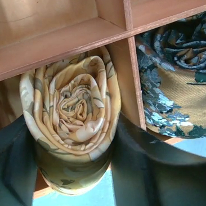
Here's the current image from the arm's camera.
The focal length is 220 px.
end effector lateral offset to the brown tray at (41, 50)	1.8 centimeters left
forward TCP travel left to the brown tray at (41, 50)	0.7 centimeters
